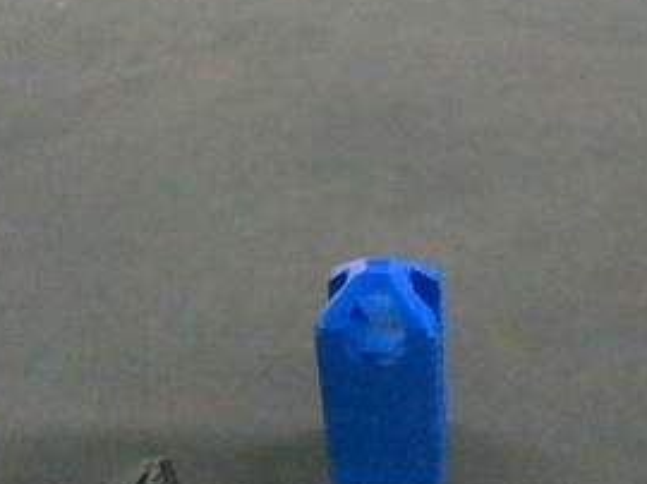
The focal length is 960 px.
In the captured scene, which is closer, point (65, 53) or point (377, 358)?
point (377, 358)

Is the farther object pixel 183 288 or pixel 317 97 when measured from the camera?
pixel 317 97

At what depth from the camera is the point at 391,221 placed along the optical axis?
61.0 centimetres

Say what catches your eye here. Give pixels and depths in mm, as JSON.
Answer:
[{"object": "dark carpet", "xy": [180, 137], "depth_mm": 753}]

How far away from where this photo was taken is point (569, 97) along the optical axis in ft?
2.57

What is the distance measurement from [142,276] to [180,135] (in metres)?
0.21

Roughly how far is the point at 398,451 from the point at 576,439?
0.279 ft

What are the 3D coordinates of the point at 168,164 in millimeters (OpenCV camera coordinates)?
(-107, -55, 709)

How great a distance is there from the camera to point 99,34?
98.3cm

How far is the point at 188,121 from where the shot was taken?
0.78 meters

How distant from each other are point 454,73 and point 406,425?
0.53 meters

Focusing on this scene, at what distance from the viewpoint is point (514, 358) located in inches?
18.36

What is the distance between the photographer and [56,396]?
18.81 inches

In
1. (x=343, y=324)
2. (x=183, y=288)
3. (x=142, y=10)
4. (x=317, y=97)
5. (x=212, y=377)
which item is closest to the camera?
(x=343, y=324)

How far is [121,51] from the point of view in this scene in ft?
3.07

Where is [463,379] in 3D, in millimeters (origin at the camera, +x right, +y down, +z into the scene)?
(67, 66, 455)

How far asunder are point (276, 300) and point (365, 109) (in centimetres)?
29.2

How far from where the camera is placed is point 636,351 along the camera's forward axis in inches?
18.26
